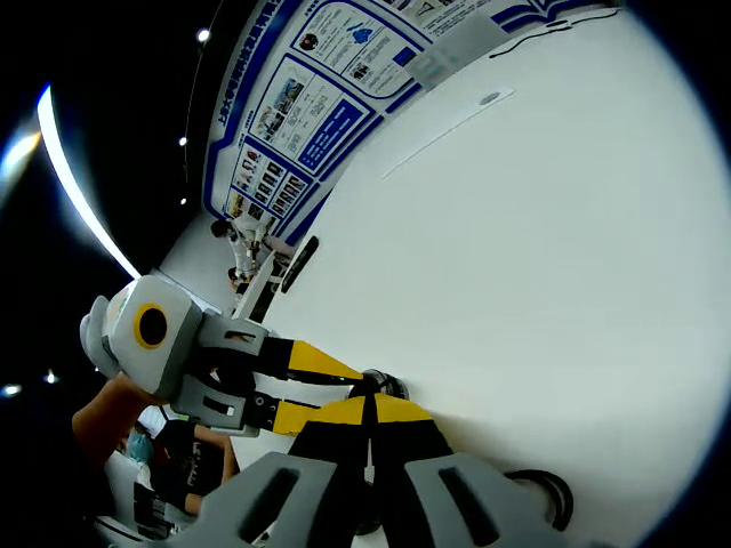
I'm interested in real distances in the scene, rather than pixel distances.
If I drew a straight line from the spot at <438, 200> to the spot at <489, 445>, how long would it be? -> 21.6 centimeters
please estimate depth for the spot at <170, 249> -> 322.1 centimeters
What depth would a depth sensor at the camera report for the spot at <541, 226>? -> 11.4 centimeters
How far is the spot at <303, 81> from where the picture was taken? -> 154.6 centimeters
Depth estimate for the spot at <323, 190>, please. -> 268.5 centimeters
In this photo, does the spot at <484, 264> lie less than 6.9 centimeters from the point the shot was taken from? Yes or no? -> No
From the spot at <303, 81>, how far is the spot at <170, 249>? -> 361.9 centimeters
